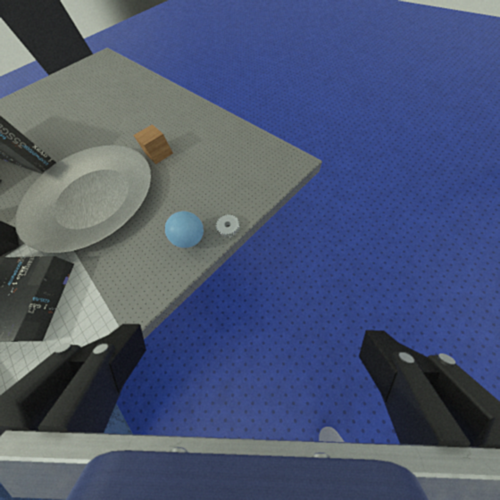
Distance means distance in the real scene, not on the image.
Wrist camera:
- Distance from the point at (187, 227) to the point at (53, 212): 30.8 cm
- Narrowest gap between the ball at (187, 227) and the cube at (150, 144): 18.1 cm
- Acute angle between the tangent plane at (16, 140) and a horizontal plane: 90°
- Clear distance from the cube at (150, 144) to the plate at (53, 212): 1.1 cm
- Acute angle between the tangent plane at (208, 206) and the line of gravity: 90°
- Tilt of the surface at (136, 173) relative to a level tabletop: 17°
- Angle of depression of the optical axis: 65°
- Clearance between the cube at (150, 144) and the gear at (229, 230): 21.3 cm
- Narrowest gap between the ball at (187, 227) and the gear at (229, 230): 2.1 cm
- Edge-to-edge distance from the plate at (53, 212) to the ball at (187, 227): 8.0 cm
